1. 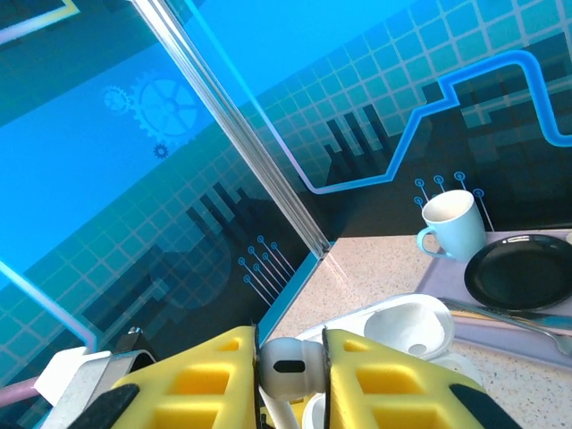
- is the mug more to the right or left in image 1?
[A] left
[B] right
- [B] right
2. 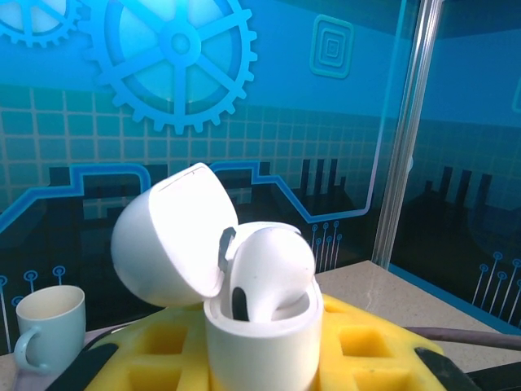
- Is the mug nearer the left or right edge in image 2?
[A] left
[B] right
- [A] left
